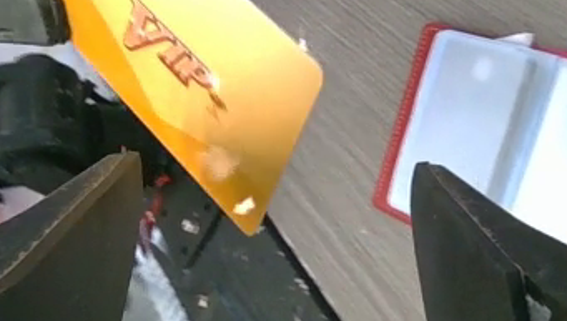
Query: So how far away from us is pixel (x=163, y=175) in this picture in inches? Number only.
Result: 21.6
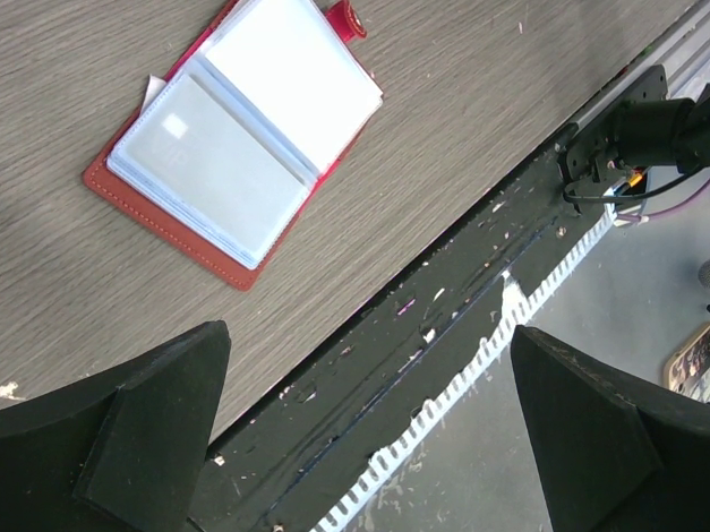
Query: So how far away from us is pixel (x=565, y=394) in this picture in inches? Number only.
Result: 4.1
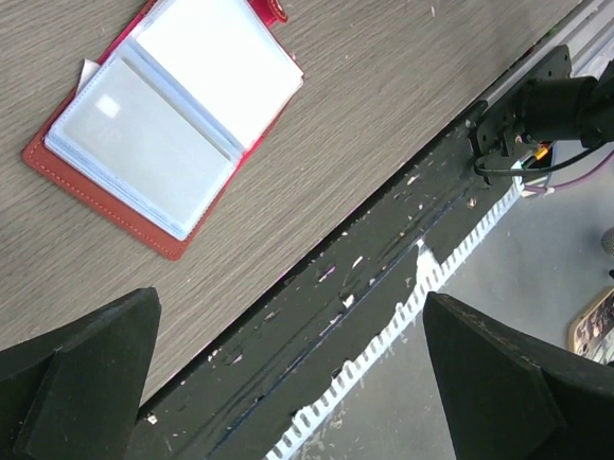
Query: So how far away from us is pixel (x=530, y=355) in this picture in inches? Number only.
Result: 3.4
